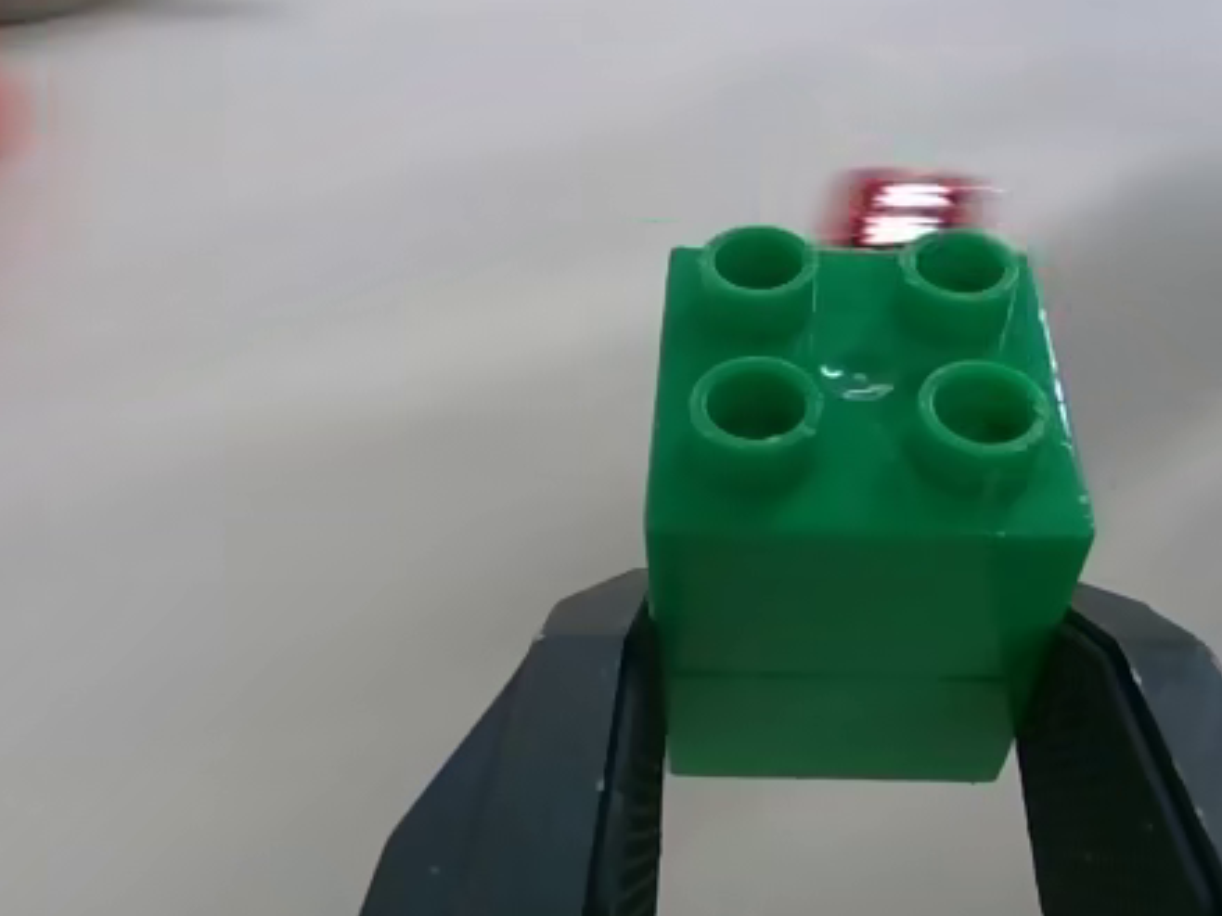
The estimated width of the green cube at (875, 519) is 3.2 centimeters.
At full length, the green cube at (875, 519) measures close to 4.7 centimeters.
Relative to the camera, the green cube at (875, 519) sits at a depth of 8.0 centimeters.
